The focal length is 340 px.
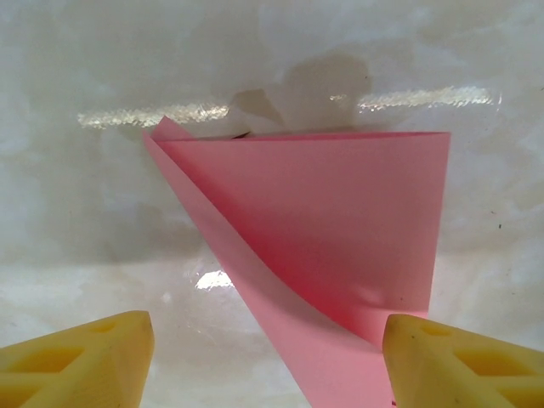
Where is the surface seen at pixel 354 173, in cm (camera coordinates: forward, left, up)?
(10.2, -2.7, 1.0)

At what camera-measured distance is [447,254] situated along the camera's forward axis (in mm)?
115

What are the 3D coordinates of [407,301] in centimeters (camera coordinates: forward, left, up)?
(11.7, -5.0, -3.3)

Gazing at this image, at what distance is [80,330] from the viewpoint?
3.05 inches

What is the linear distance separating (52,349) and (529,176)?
0.14m

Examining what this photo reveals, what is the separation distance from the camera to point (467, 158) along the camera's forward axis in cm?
10.4

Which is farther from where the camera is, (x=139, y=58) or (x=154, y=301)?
(x=154, y=301)

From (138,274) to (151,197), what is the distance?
0.03 meters

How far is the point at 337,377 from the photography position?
12.2 centimetres

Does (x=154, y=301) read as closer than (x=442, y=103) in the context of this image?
No

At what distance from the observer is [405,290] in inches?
4.55

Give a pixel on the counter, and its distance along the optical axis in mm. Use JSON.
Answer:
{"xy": [76, 221], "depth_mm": 110}

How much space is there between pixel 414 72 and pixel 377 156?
0.03 metres

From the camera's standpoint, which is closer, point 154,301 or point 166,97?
point 166,97

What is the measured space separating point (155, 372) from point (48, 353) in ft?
0.23

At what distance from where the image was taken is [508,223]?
0.366 feet

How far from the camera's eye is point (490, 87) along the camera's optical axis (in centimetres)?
9.8

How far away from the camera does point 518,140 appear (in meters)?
0.10
